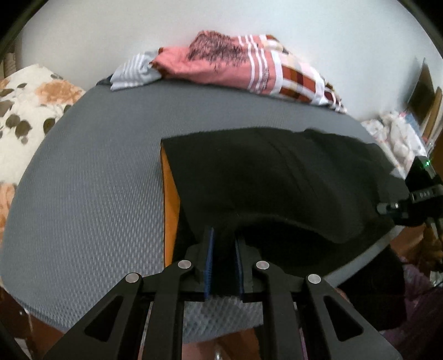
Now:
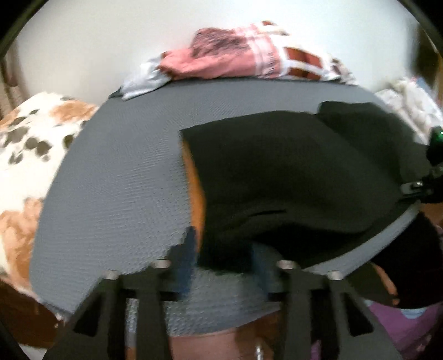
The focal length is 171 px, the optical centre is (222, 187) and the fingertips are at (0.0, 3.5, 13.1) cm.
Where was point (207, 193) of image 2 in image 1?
[183, 203]
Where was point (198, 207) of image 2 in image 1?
[172, 216]
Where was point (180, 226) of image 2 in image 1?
[152, 234]
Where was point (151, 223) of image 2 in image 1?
[124, 229]
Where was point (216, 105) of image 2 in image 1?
[204, 113]
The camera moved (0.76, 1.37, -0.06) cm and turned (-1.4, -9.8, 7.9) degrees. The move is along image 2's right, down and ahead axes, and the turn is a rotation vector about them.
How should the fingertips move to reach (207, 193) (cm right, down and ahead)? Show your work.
In image 1: (183, 203)
Lens distortion: small
Corrected for the turn = (183, 203) rotated by (1.4, 9.8, -7.9) degrees = (215, 202)
Disparity in y = 202 - 193 = 9 px, too small to triangulate
Depth ≈ 15.3 cm
Right of the camera = (x - centre x) * depth / focal length = (207 - 222) * 15.3 / 171 = -1.3 cm
Down from the camera = (y - centre y) * depth / focal length = (193 - 187) * 15.3 / 171 = 0.5 cm
Offset = (right, down, depth) - fingertips = (-1.3, 0.5, 15.3) - (0.0, 3.5, 13.1) = (-1.3, -3.0, 2.2) cm
Between the fingers? no
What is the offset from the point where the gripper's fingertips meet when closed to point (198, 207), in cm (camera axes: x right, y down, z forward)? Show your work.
In image 1: (172, 216)
Lens distortion: too large to triangulate
Depth ≈ 15.5 cm
Right of the camera = (x - centre x) * depth / focal length = (198 - 222) * 15.5 / 171 = -2.2 cm
Down from the camera = (y - centre y) * depth / focal length = (207 - 187) * 15.5 / 171 = 1.8 cm
Offset = (right, down, depth) - fingertips = (-2.2, 1.8, 15.5) - (0.0, 3.5, 13.1) = (-2.2, -1.7, 2.4) cm
Between the fingers? no
